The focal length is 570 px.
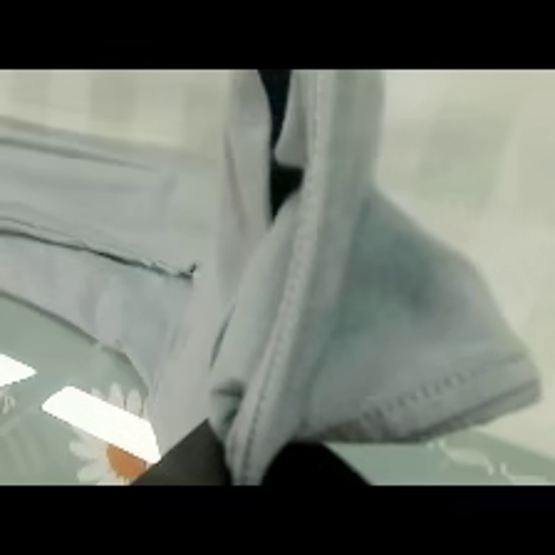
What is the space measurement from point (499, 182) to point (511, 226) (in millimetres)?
24

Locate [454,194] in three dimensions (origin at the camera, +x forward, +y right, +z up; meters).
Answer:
(0.306, 0.115, 0.062)

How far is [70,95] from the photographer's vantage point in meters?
0.409

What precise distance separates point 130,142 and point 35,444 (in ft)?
0.906

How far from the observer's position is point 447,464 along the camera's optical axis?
1.113ft

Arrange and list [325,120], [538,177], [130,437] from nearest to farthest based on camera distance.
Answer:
[325,120], [538,177], [130,437]

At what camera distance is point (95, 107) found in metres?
0.402

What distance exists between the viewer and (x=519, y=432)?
1.040 feet

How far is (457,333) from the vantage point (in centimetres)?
13.0

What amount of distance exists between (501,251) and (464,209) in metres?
0.029

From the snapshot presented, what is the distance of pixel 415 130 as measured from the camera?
1.011ft

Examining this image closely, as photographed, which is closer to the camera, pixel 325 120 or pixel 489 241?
pixel 325 120

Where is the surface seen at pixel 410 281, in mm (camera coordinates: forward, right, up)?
(135, 40, 7)

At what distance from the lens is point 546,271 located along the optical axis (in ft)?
0.962

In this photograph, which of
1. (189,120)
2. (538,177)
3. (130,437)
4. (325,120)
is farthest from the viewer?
(130,437)

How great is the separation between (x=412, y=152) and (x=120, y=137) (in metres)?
0.203

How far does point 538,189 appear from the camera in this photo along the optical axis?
28.8 cm

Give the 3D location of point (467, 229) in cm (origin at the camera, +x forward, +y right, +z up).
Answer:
(30.6, 12.2, 4.3)

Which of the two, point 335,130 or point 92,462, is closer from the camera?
point 335,130

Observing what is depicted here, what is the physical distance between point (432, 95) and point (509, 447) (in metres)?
0.198

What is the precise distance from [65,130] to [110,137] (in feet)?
0.138

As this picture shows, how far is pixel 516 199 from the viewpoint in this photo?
0.293m

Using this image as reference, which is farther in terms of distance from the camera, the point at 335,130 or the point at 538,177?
the point at 538,177
